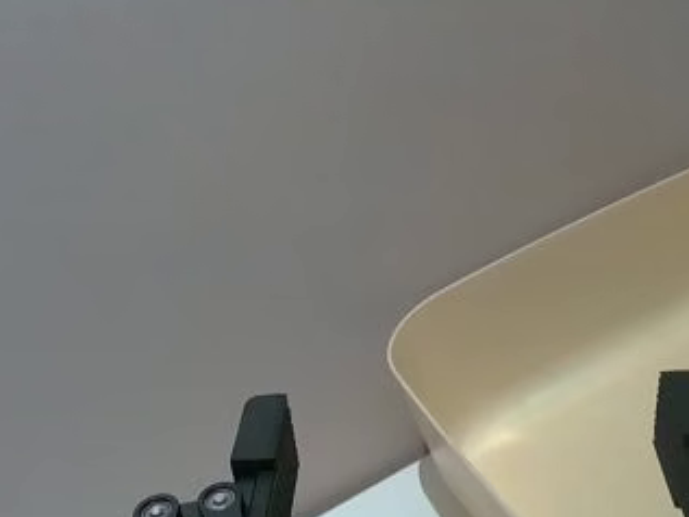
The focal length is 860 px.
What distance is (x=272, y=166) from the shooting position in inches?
14.35

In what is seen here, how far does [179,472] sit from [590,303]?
0.713ft

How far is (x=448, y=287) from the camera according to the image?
40.1 centimetres

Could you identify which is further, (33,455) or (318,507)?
(318,507)

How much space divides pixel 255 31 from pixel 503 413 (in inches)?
8.37

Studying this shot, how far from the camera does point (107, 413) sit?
370 mm

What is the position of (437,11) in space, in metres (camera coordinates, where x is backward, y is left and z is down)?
(-0.370, -0.041, -0.107)

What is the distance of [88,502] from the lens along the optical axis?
0.379 meters

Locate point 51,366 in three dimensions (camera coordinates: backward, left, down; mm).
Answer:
(-355, 117, 43)

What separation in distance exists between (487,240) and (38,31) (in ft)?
0.716

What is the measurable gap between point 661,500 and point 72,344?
24.9cm

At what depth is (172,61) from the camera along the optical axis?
33.7cm

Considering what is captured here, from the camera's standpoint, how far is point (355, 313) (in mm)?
401

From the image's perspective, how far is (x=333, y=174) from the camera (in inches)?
14.80

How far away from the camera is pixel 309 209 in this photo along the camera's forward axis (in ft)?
1.235

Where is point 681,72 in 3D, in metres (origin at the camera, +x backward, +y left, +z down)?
(-0.432, -0.176, -0.097)

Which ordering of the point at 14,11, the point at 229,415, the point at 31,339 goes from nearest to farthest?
the point at 14,11, the point at 31,339, the point at 229,415

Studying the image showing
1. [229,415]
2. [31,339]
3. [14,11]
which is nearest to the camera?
[14,11]

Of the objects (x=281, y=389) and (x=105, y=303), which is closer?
(x=105, y=303)

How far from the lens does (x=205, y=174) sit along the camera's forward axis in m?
0.355

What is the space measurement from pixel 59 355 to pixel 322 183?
0.128 meters

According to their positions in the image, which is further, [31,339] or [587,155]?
[587,155]

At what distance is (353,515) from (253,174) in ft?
0.556
